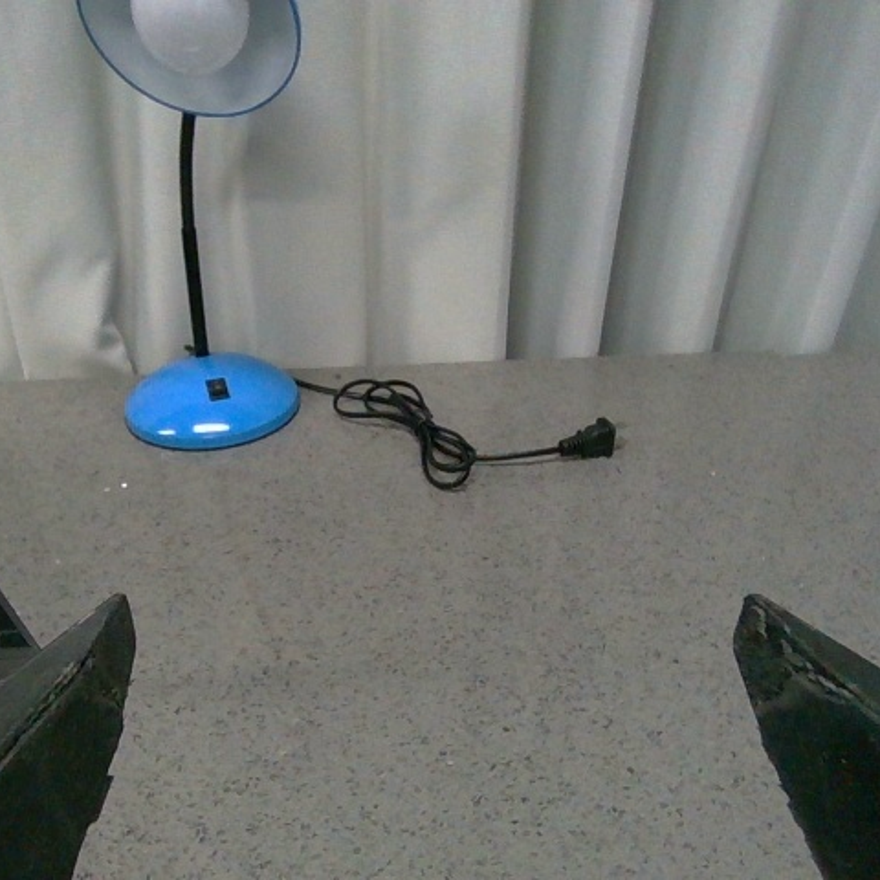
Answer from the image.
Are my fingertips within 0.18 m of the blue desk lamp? no
